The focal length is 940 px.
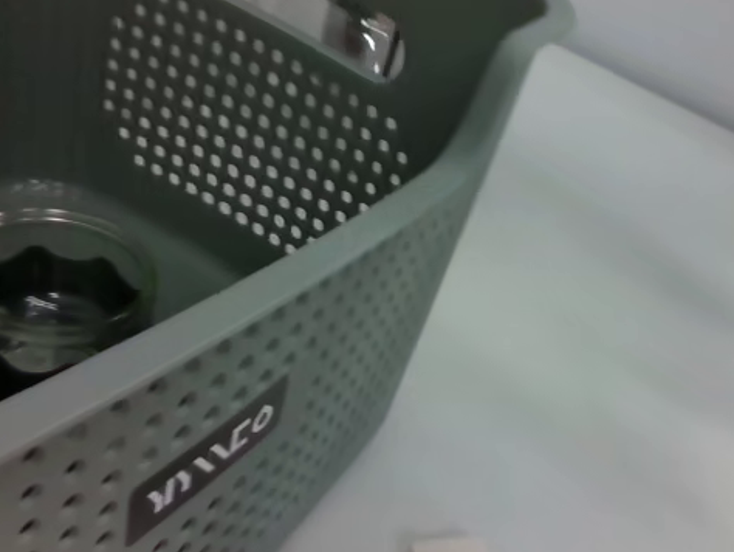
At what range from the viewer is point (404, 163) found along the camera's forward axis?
0.39m

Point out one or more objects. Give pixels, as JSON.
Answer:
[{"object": "glass teacup", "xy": [51, 306]}]

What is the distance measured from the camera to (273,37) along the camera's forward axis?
40.6 cm

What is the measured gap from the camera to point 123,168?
1.541 ft

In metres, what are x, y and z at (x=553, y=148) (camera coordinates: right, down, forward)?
(0.139, -0.095, 0.703)

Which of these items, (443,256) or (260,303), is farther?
(443,256)

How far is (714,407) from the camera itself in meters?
0.49

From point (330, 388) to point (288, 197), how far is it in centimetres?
15.7

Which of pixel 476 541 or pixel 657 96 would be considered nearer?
pixel 476 541

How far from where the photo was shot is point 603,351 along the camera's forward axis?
0.50m

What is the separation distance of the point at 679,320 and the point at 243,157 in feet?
0.91

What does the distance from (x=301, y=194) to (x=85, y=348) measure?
0.400 feet

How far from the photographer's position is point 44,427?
0.16m

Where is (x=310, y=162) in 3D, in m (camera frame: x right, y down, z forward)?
(-0.025, -0.050, 0.416)

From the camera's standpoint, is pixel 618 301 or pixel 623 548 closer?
pixel 623 548

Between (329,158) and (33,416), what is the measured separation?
10.30 inches

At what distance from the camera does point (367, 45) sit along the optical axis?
559 mm

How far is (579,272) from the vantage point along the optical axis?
56.4 centimetres
